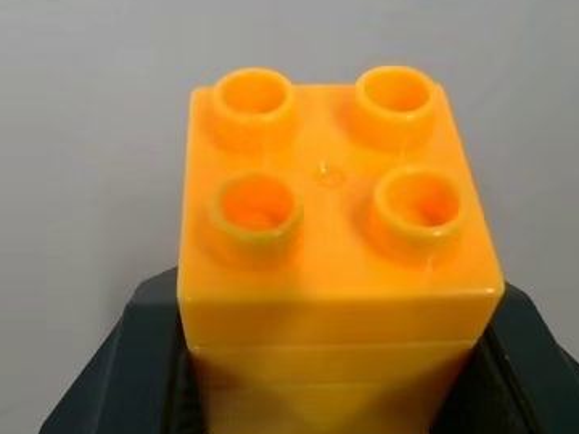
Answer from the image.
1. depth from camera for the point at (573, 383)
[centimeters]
6.5 cm
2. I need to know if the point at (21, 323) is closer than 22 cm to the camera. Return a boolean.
true
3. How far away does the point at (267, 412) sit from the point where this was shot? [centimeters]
8.1 cm
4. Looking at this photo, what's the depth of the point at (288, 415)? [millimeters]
81 mm
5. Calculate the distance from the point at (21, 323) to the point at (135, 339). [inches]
2.1 in
